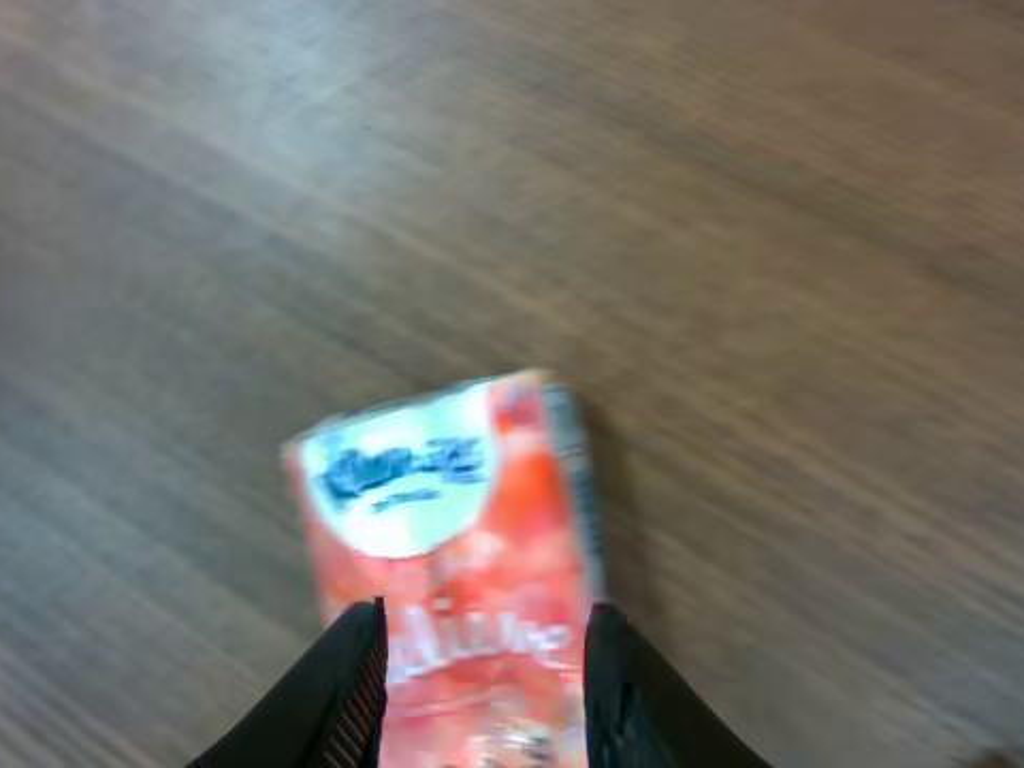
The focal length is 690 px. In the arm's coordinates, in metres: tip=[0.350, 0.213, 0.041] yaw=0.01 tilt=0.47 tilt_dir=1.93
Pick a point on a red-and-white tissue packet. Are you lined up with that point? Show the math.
Red-and-white tissue packet: at (451, 536)
Going straight down, the gripper lands at: (505, 592)
Error right in the picture ≈ -0.010 m
Error up in the picture ≈ 0.009 m
Picture right, in the arm's axes = (cos(yaw), sin(yaw)) = (cos(0.01), sin(0.01)) = (1.000, 0.010)
Picture up, in the arm's axes = (-sin(yaw), cos(yaw)) = (-0.010, 1.000)
Move = error right * picture right + error up * picture up = -0.010 * (1.000, 0.010) + 0.009 * (-0.010, 1.000) = (-0.010, 0.009) m
Target = tip + move = (0.350, 0.213) + (-0.010, 0.009) = (0.340, 0.222) m
Distance to move = sqrt((-0.010)^2 + 0.009^2) = 0.013 m
Lined up (within 0.02 m)? 0.013 < 0.02, so yes
